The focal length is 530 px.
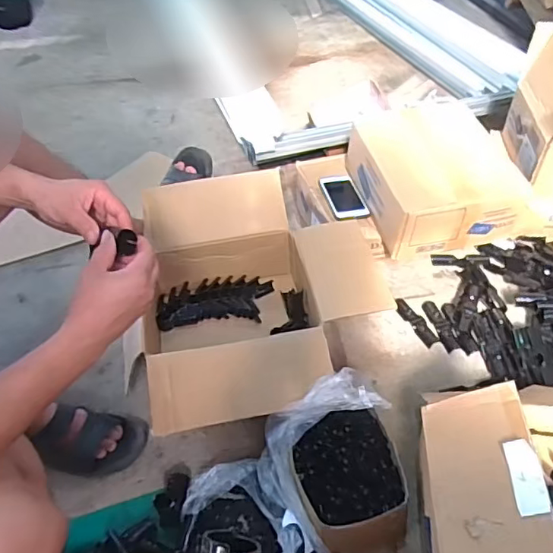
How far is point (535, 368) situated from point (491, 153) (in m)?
0.465

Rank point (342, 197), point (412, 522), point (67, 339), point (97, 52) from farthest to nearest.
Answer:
point (97, 52) > point (342, 197) > point (412, 522) > point (67, 339)

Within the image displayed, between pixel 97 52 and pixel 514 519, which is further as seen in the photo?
pixel 97 52

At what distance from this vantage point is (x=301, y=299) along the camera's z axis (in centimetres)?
109.2

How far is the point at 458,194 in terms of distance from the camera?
1.004m

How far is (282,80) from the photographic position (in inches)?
74.12

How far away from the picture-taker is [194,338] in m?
1.105

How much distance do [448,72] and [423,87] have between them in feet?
0.301

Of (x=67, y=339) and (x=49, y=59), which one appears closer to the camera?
(x=67, y=339)

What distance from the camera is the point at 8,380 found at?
0.531 m

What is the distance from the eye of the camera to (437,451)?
734 millimetres

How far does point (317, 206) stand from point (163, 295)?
39.3cm

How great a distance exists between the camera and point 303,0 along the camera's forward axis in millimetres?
2597

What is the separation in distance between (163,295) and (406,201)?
1.773 ft

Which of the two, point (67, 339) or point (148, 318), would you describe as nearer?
point (67, 339)

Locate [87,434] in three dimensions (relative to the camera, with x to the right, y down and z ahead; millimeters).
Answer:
(-322, 269, 909)

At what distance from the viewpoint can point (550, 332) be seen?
1.007 metres

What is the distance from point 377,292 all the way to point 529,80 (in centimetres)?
62.4

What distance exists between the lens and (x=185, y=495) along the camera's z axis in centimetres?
83.0

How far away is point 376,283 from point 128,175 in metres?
0.788

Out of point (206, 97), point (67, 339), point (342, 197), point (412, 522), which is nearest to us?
point (67, 339)

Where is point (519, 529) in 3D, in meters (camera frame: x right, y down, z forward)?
(0.283, 0.296, 0.621)

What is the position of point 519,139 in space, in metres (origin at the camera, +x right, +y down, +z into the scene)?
(0.557, -0.314, 1.218)
